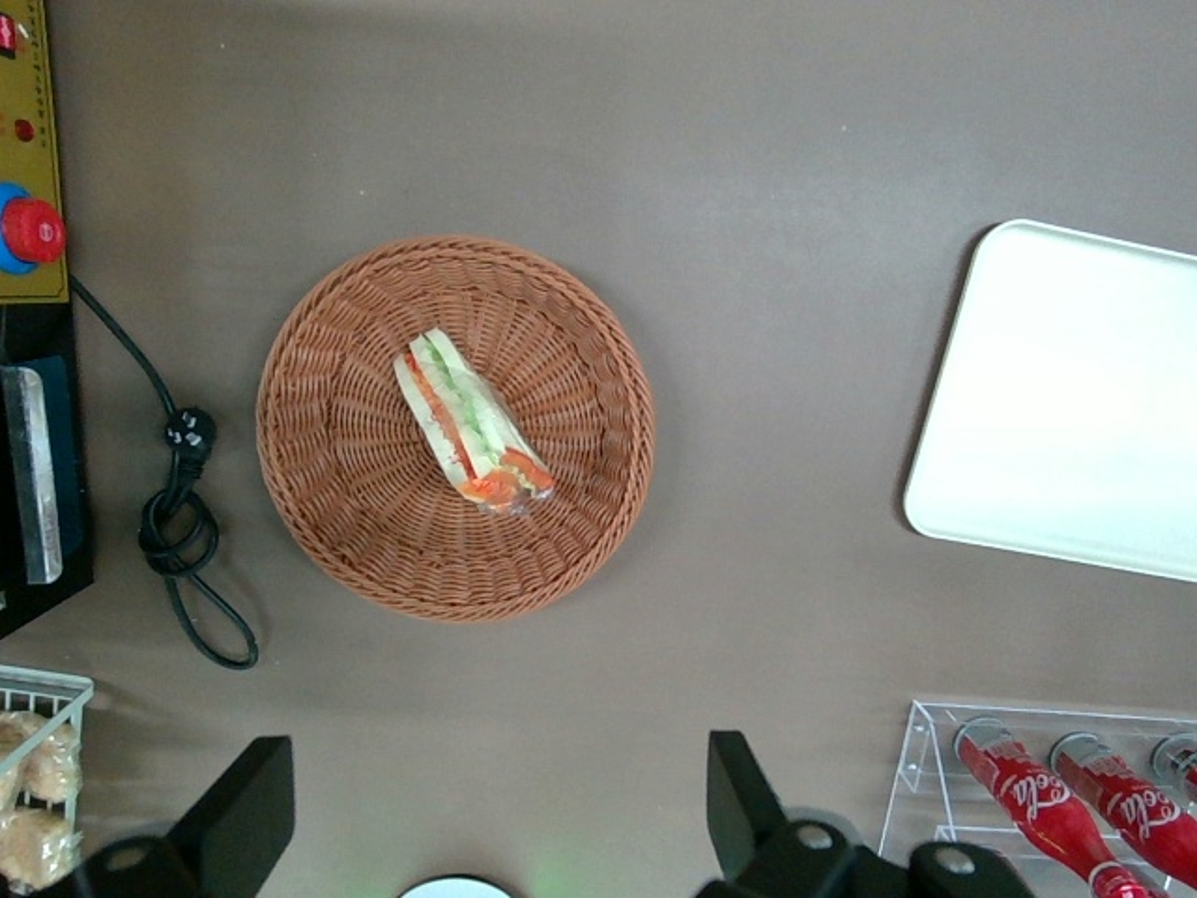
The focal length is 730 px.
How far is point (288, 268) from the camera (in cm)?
56.4
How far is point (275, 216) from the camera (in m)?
0.56
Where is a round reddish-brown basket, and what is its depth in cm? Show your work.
Pixel: (363, 496)
Edges: (259, 428), (653, 428)
Span in the image = 653 - 259 = 394 px
True span ≈ 29.3 cm
Distance from the camera = focal length × true span / span in the image = 730 × 29.3 / 394 = 54.3 cm
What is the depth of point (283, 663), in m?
0.63
